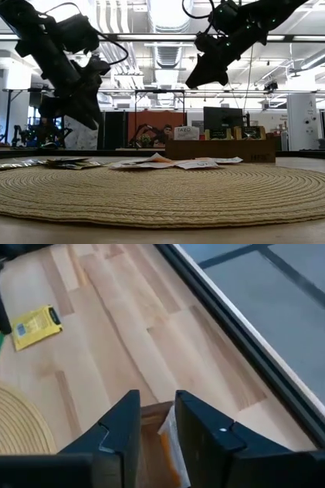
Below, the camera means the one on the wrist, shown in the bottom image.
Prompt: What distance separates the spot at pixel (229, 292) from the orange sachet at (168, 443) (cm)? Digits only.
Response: 147.9

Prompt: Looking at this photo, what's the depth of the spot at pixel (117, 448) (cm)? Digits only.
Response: 6.0

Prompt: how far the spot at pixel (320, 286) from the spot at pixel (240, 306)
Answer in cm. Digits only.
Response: 52.0

